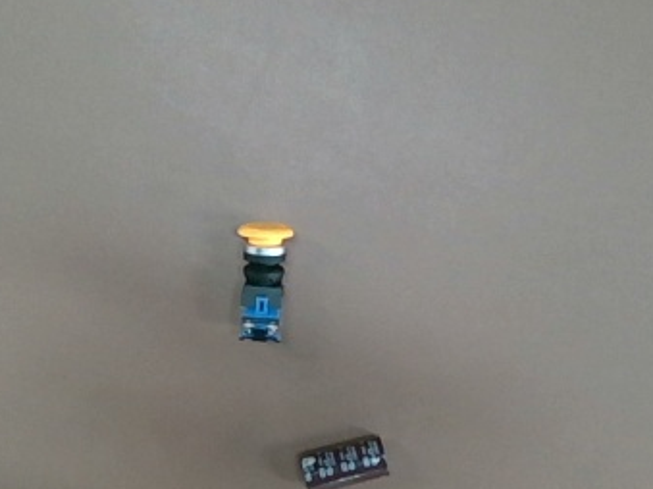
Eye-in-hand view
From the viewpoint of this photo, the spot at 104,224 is 54 cm away.
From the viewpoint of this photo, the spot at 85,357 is 54 cm away.
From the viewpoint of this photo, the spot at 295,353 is 55 cm away.
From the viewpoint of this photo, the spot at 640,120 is 55 cm away.
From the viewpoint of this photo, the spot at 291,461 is 56 cm away.
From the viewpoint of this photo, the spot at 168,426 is 55 cm away.
